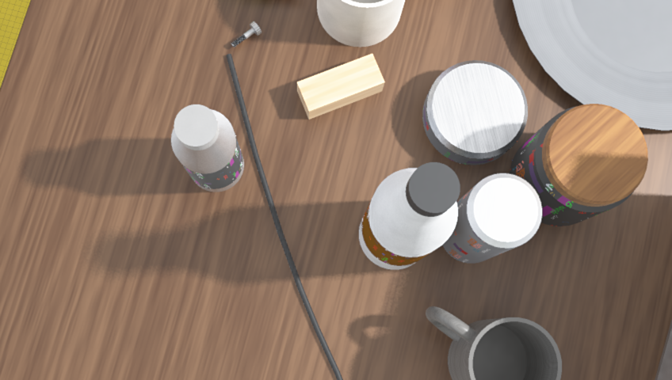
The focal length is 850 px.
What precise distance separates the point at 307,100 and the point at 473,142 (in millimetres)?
142

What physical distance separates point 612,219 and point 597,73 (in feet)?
0.42

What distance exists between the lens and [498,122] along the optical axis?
2.318 feet

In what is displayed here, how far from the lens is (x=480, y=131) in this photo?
705mm

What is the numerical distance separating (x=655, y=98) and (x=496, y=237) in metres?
0.25

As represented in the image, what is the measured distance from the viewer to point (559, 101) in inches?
29.44

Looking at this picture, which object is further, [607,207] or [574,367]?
[574,367]

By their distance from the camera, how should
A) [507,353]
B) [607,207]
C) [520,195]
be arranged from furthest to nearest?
1. [507,353]
2. [607,207]
3. [520,195]

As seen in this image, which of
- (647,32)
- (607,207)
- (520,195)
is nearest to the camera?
(520,195)

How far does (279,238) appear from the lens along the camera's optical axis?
0.72 metres

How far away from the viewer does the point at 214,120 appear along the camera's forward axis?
592 mm

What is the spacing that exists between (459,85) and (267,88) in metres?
0.17

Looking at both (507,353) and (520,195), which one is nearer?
(520,195)

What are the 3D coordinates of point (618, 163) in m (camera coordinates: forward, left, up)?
(0.628, -0.208, 0.020)

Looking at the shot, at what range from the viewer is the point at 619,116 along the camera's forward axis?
0.63 metres

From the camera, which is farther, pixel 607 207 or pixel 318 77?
pixel 318 77

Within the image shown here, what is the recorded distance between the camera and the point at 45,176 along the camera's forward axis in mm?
721

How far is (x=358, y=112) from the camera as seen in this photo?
74.0 cm

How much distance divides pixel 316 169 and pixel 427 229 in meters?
0.20

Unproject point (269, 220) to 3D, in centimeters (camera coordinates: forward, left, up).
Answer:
(72.1, 5.7, -2.6)

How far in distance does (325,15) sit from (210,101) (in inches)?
4.86

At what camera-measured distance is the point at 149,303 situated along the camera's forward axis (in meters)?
0.71

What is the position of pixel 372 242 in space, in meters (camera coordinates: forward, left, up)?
(0.633, -0.027, -0.039)
